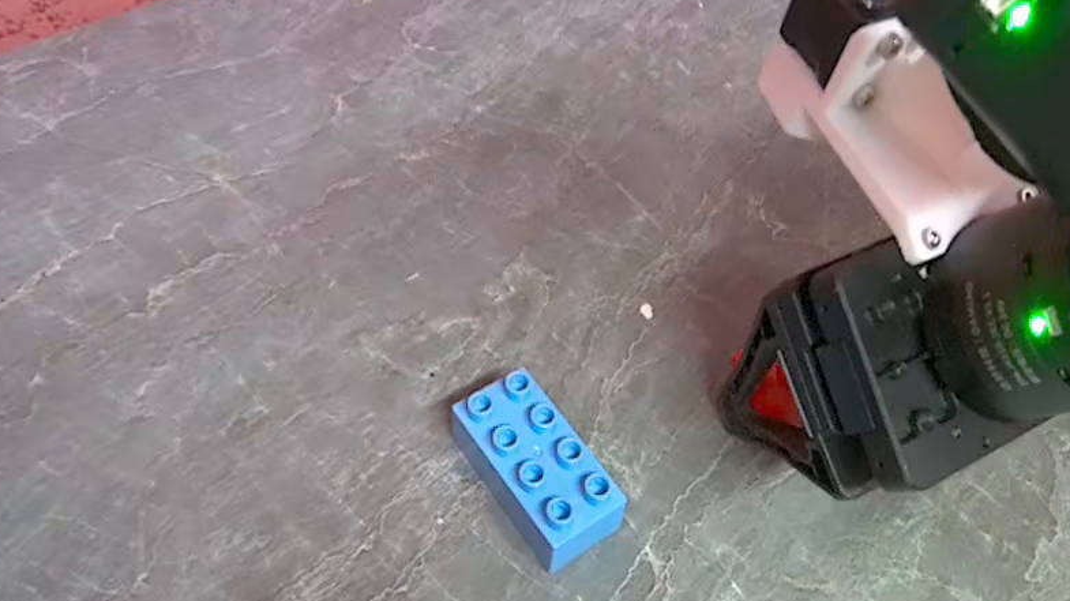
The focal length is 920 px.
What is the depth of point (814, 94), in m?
0.284
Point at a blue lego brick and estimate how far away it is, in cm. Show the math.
Pixel: (522, 444)
Opposite edges: (483, 387), (593, 543)
Apparent size = √((593 - 483)² + (543 - 387)²) = 191 px
Actual size ≈ 6.5 cm
Distance = focal length × actual size / apparent size = 920 × 6.5 / 191 = 31.3 cm
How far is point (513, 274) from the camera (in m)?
0.387
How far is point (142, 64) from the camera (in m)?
0.428
